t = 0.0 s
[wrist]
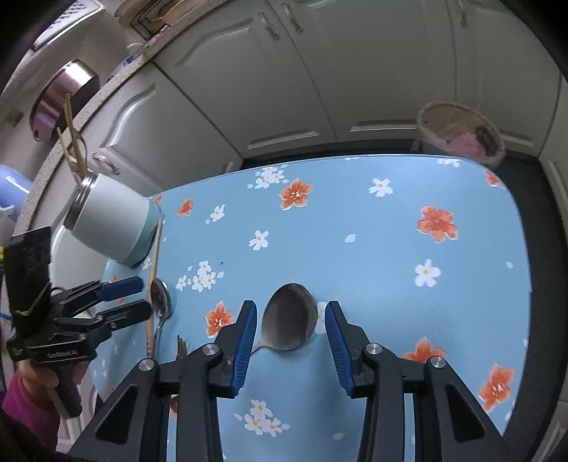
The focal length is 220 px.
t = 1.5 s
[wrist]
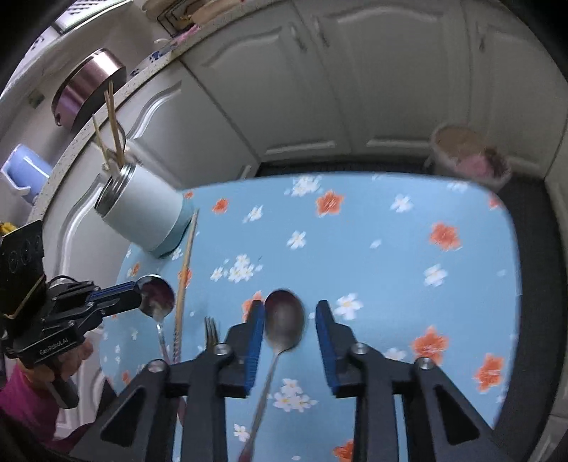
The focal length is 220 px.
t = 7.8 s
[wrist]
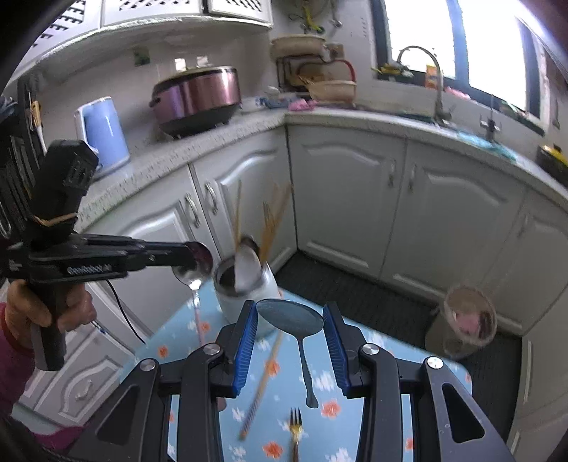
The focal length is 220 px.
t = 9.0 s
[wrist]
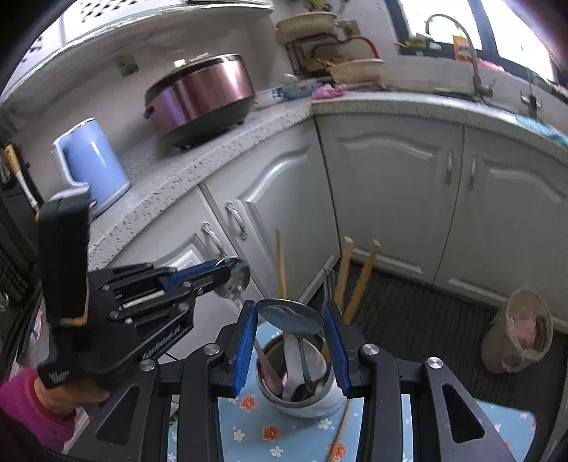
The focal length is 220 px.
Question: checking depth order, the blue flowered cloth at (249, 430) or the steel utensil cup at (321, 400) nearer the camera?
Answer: steel utensil cup

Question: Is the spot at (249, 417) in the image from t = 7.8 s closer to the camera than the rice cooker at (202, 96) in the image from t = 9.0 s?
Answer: yes

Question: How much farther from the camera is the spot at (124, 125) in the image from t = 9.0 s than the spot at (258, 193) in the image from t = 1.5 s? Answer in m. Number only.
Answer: 0.256

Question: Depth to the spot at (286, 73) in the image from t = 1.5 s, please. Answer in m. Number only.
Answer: 0.530

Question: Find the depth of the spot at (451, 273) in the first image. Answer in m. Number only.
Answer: 0.108

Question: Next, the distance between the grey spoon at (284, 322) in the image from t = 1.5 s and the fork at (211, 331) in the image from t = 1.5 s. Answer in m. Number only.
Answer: 0.086

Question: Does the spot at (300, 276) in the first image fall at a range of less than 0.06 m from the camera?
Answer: no

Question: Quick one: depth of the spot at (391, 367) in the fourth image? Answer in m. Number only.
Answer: 0.065

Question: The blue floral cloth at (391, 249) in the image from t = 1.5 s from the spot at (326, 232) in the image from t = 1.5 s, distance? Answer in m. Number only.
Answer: 0.062

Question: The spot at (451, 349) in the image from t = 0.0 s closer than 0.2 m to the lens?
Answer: yes

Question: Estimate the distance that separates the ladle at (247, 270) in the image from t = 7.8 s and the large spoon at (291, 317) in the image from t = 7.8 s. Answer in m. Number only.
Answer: 0.211

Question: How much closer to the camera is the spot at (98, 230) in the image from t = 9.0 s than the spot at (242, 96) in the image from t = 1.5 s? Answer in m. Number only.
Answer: 0.350

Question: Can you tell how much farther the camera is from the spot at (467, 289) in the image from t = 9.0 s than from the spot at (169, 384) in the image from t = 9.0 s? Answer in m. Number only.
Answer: 0.575

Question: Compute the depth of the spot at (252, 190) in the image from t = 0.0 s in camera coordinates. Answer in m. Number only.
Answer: 0.206

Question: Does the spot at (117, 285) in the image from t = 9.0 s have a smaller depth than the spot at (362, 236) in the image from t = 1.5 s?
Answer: yes

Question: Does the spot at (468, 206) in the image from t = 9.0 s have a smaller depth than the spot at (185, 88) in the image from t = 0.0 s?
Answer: yes

